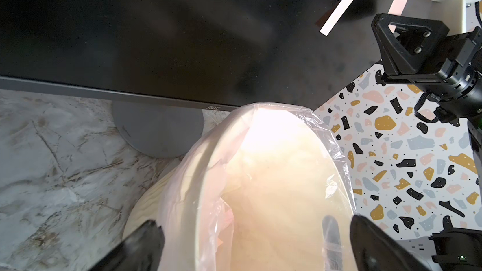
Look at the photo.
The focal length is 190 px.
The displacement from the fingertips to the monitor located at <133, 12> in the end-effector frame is 10.0 cm left, 8.7 cm up and 11.3 cm forward.
